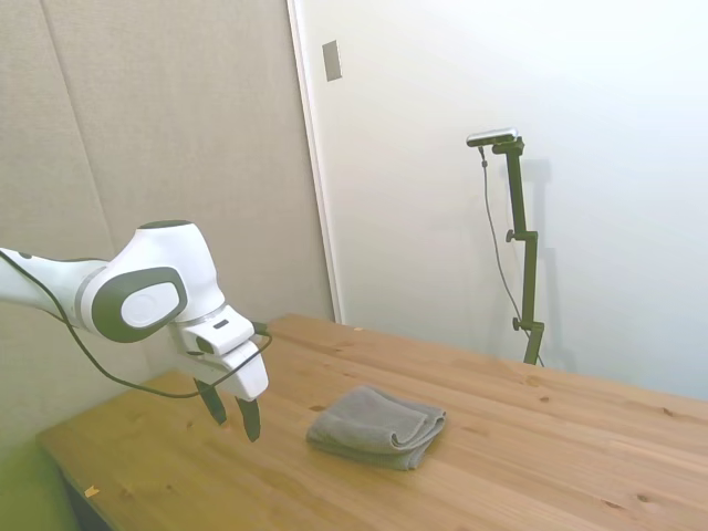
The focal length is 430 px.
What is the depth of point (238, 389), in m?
0.605
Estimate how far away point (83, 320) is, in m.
0.522
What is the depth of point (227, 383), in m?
0.619
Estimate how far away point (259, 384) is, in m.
0.601
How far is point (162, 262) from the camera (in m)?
0.547
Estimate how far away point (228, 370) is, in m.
0.607
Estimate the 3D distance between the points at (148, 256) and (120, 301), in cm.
6.9
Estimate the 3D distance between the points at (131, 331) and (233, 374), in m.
0.148
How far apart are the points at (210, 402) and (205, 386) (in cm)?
3.0
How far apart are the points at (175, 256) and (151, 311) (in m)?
0.078
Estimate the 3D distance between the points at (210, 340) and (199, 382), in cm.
16.2
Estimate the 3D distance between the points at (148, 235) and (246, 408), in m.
0.282
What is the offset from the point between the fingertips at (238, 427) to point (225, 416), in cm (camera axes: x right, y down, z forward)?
-2.9, -0.8, 2.7
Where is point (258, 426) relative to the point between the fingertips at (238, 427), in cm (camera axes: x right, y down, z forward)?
3.9, -1.3, -3.2
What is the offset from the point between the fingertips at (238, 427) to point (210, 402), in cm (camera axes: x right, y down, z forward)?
-4.6, -4.0, 0.4
